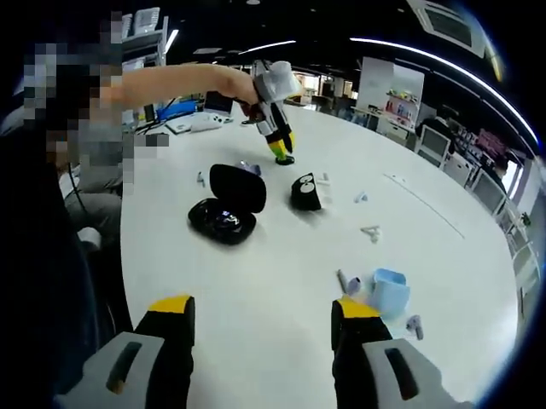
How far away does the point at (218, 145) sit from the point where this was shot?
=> Close to 46.3 cm.
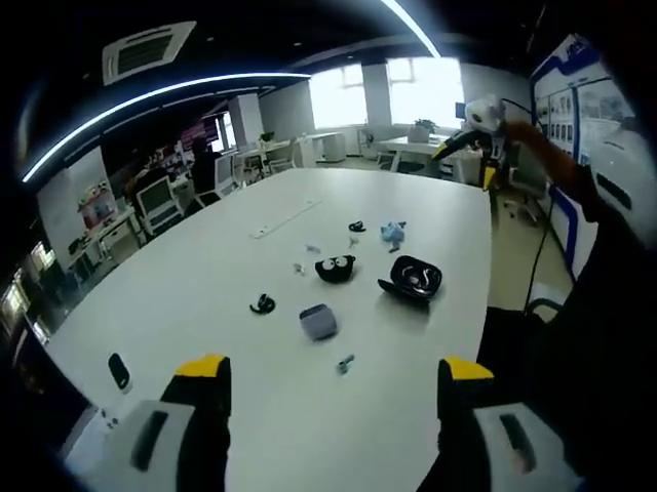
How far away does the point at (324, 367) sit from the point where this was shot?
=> Close to 26.7 cm.
